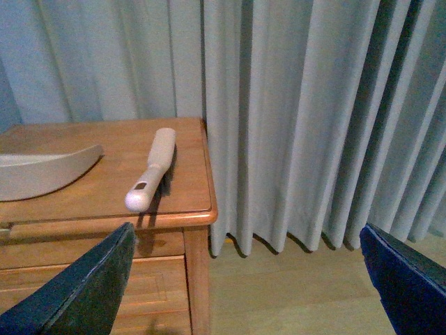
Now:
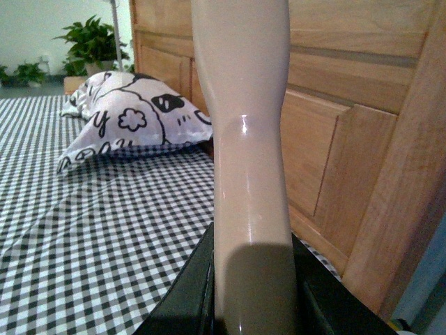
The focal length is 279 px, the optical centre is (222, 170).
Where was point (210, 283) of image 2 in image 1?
on the gripper
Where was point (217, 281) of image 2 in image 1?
moved
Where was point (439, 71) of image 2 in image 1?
out of view
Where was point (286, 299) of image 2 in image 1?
on the gripper
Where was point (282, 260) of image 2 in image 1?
on the gripper
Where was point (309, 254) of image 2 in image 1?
on the gripper
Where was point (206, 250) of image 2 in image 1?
on the gripper
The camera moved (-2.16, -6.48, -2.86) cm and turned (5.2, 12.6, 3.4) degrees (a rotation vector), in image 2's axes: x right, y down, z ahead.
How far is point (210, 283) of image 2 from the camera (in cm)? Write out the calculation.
Match in image 1: it moves with the camera, so can't triangulate
Depth by eye: about 7.4 cm
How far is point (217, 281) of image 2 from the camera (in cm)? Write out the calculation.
Match in image 1: it moved, so can't triangulate
Depth by eye: about 7.5 cm
